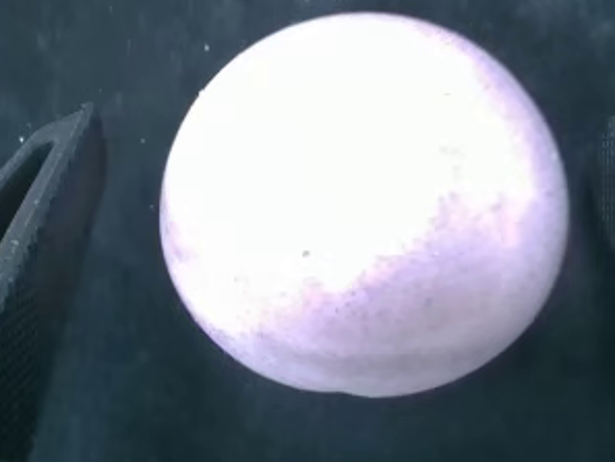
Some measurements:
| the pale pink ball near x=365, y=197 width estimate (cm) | 6 |
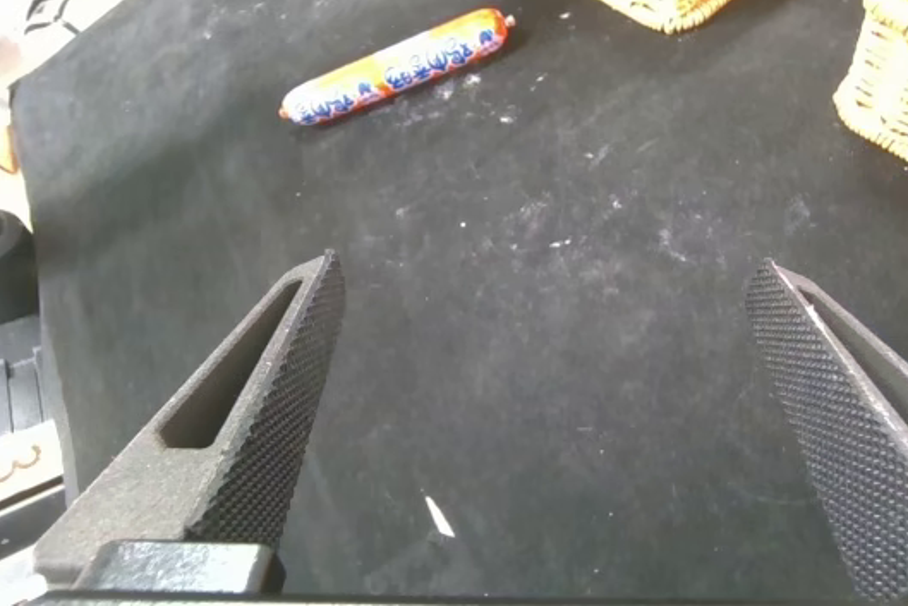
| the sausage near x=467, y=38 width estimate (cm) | 3 |
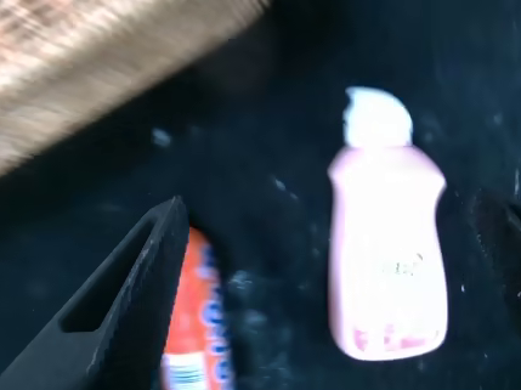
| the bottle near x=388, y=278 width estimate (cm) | 5 |
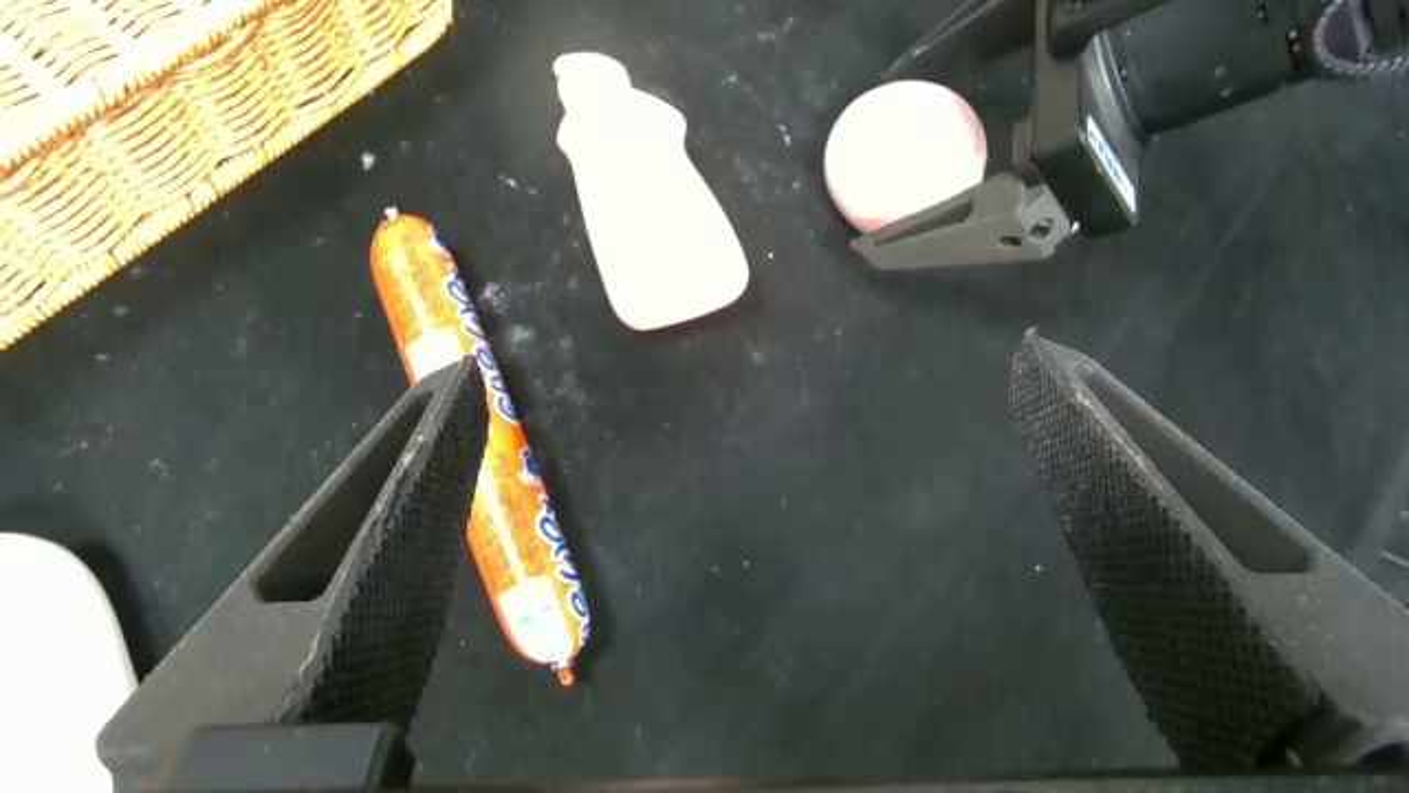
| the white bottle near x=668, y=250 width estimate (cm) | 5 |
